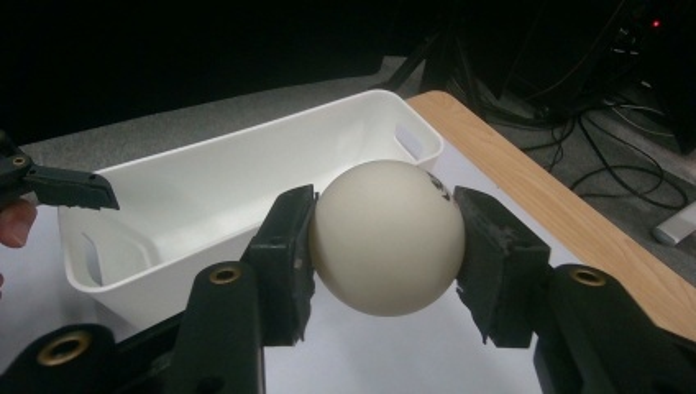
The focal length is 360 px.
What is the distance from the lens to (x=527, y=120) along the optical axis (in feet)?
4.879

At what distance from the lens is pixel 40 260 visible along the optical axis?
31.0 centimetres

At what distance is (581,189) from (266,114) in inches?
48.80

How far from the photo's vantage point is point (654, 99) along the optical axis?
1663mm

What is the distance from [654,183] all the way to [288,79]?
4.667 feet

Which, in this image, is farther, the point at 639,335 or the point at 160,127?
the point at 160,127

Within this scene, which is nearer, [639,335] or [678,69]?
[639,335]

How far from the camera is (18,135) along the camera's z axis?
1058 millimetres

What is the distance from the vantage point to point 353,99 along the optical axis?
334 mm

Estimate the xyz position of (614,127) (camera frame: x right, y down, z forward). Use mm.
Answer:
(1160, -300, 1536)

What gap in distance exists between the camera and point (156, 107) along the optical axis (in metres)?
1.182

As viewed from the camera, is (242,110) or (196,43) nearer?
(196,43)

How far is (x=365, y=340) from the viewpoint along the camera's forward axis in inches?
11.23

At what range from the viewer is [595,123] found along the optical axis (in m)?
1.544

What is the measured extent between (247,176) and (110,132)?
1.312 metres

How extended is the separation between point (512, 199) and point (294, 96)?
128.9cm

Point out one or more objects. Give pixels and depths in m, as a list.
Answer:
- cream ball [386,238]: 0.079 m
- bin [247,164]: 0.316 m

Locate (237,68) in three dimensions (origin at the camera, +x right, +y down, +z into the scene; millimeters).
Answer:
(-371, -432, 1199)
